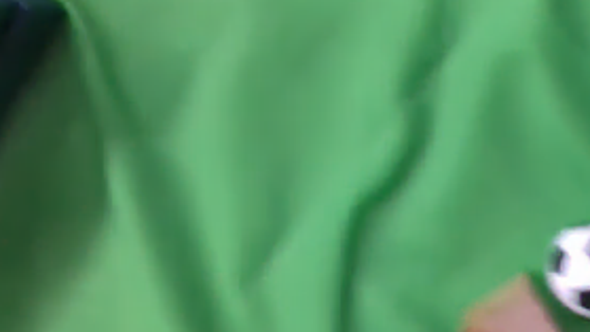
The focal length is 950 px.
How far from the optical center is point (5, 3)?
0.37 m

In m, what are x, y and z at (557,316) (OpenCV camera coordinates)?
(0.102, 0.059, 0.365)

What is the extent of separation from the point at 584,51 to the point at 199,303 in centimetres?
18.3

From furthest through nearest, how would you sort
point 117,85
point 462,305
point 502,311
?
1. point 117,85
2. point 462,305
3. point 502,311

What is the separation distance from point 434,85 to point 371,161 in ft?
0.13

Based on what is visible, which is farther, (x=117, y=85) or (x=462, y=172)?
(x=117, y=85)

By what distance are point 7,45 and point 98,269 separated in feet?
0.32

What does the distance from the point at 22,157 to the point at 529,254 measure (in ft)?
0.69

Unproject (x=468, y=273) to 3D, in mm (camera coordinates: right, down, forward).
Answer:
(68, 43, 373)

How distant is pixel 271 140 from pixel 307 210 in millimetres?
31

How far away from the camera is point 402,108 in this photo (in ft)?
1.23

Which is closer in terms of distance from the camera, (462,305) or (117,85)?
(462,305)

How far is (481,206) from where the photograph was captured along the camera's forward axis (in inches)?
14.55

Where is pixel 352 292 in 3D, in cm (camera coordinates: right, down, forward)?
(2.3, 5.1, 38.4)

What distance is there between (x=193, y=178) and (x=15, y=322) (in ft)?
0.31

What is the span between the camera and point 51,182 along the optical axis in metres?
0.41

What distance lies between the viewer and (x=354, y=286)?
1.259 ft

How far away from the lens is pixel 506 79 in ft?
1.19

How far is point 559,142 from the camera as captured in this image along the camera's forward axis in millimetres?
360

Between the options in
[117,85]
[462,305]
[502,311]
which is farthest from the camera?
[117,85]

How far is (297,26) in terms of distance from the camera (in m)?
0.38

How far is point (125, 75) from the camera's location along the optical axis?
0.40 meters

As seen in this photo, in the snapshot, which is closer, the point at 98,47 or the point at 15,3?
the point at 15,3
